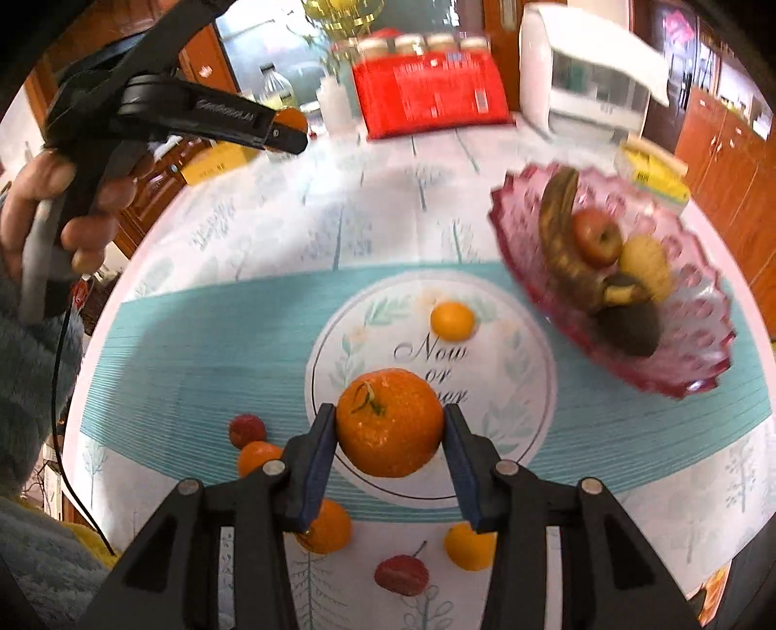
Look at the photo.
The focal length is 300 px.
**Moving the yellow fruit at pixel (470, 550) so it sits at the apple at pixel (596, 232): farther from the camera, or closer to the camera?**
Farther.

**Which way does the small orange at pixel (389, 412) have to go in the picture to reach the apple? Up or down?**
Up.

**depth check: moving the apple to the small orange at pixel (389, 412), does it go closer to the camera or farther from it?**
Closer.

**For the yellow fruit at pixel (470, 550) to end up at the apple, does it shift right or left?**
Right.

**In the picture, is the small orange at pixel (389, 412) further left or further right than the apple?**
Left.

**Does the small orange at pixel (389, 412) have a width below 2 cm? Return a boolean.**
False

